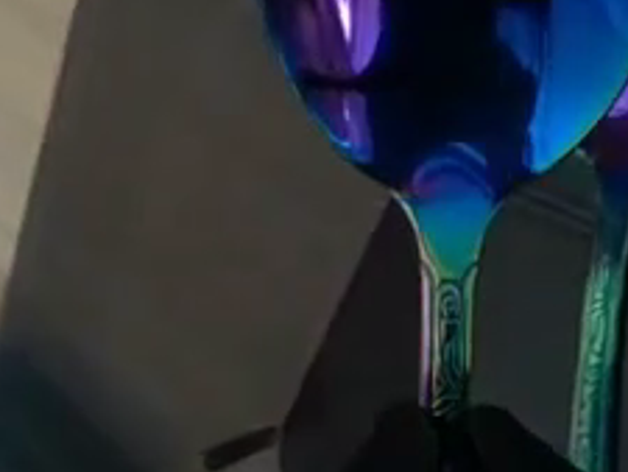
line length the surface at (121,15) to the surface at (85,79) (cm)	2.1
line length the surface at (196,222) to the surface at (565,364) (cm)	9.8
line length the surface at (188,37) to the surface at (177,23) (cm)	0.5
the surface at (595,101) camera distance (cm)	10.1
